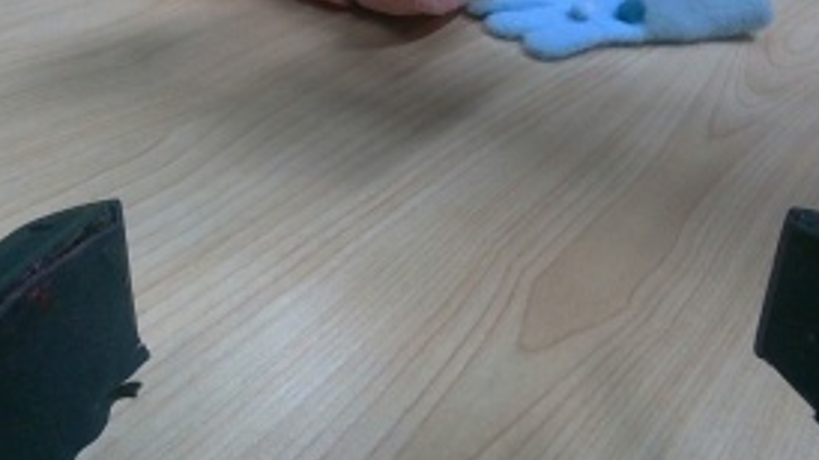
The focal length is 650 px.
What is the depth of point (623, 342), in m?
0.16
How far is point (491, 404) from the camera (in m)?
0.14
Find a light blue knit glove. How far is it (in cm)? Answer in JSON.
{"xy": [572, 10], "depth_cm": 28.8}
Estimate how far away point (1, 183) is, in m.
0.19
